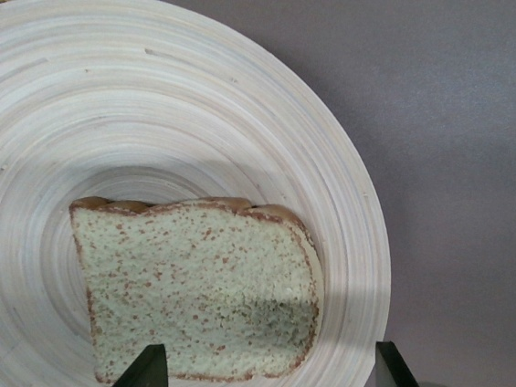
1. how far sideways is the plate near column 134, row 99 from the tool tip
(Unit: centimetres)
My estimate is 7.3 centimetres left.
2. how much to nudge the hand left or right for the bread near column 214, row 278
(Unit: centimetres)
Best guess: 3.6 centimetres left.
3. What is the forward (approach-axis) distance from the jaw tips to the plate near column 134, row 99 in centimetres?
It's 3.7 centimetres.
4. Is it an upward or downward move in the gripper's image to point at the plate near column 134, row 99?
Up, in its own frame.
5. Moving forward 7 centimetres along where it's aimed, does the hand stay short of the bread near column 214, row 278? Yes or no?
No
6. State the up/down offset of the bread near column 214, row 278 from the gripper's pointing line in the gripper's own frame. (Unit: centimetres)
I'd say 2.0 centimetres up.
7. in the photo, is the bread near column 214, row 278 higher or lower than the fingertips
The bread near column 214, row 278 is higher in the photo.
